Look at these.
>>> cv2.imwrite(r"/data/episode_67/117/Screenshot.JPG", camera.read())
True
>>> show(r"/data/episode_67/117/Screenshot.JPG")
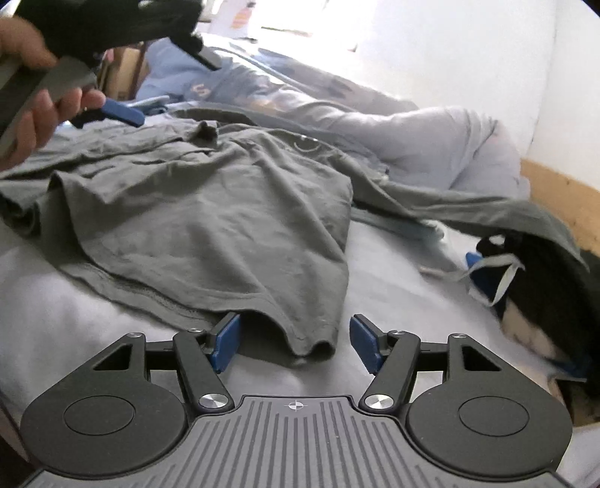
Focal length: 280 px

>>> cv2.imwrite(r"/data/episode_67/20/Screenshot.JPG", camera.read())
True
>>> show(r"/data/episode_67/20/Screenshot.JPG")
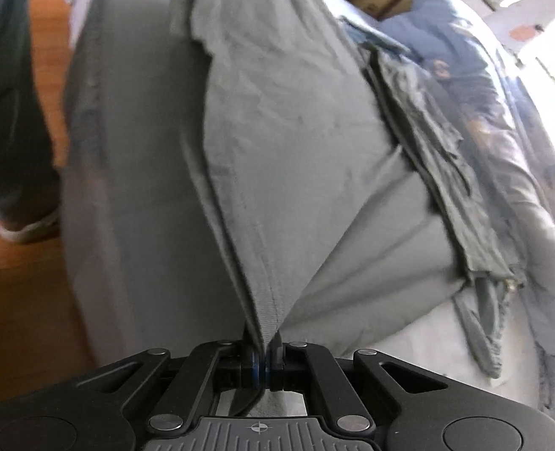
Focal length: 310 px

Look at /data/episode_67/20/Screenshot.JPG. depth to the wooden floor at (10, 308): 42.1 centimeters
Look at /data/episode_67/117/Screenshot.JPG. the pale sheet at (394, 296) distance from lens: 24.5 centimeters
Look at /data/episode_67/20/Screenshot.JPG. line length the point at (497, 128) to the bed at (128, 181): 82.7 centimeters
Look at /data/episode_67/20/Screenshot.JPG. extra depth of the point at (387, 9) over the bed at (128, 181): 102.6 centimeters
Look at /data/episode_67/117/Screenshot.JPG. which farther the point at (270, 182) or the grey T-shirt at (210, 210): The point at (270, 182)
